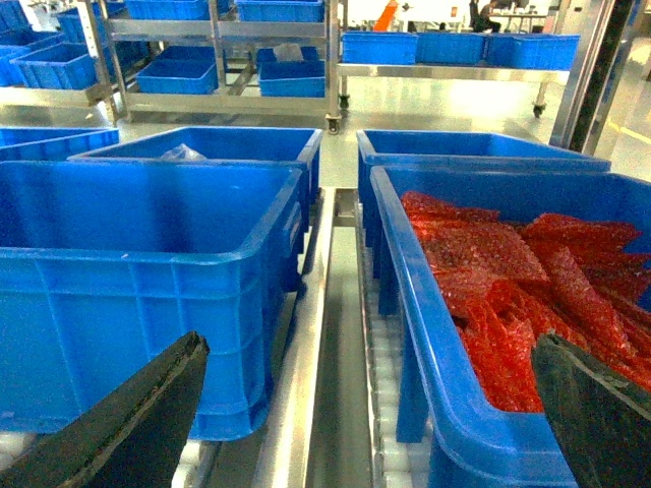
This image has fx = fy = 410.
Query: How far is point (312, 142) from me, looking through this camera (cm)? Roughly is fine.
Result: about 77 cm
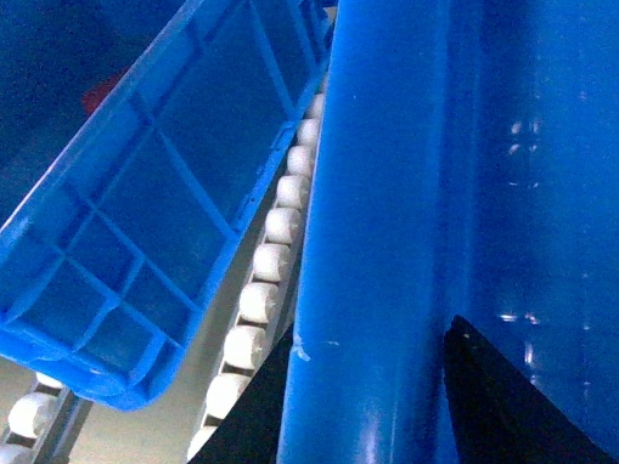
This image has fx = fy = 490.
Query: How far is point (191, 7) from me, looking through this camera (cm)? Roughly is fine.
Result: about 32 cm
